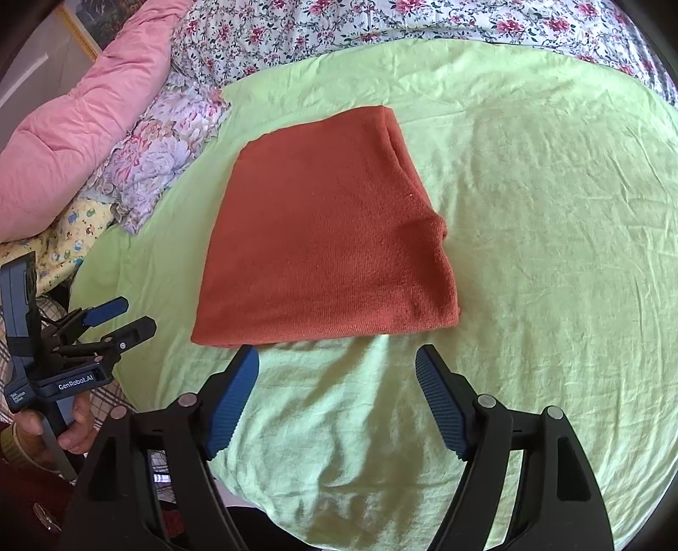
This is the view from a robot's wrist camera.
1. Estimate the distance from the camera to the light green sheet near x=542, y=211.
17.9 cm
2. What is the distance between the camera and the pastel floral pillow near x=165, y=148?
48.2 cm
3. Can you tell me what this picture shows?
A folded rust-red piece of fabric lies on a light green sheet, with floral and pink bedding behind it, black gripper jaws in front and another gripper held in a hand at the left.
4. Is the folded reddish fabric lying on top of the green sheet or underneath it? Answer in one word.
Top
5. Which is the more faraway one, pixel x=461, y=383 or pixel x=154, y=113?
Pixel x=154, y=113
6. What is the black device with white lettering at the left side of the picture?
A hand-held gripper
